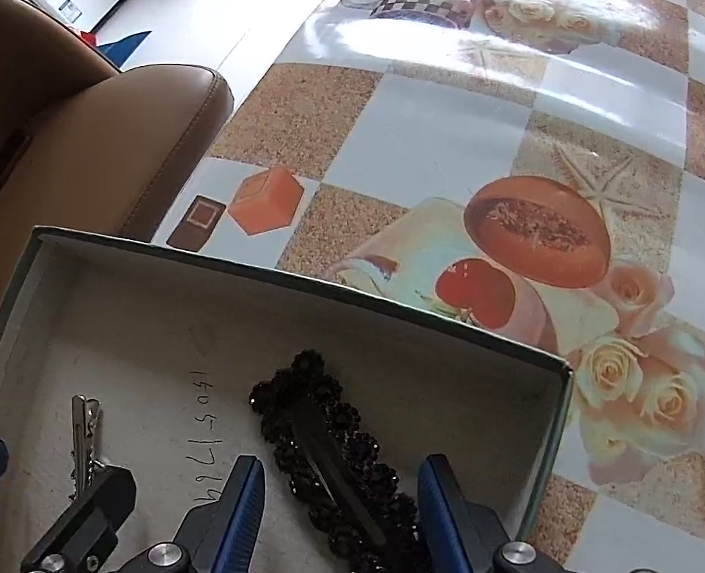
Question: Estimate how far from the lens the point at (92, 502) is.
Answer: 0.107 m

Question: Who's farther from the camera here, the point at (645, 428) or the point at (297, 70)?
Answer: the point at (297, 70)

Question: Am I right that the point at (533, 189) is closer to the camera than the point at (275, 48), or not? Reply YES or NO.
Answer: YES

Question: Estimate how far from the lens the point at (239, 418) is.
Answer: 0.140 m

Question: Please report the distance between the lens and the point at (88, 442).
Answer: 0.149 m

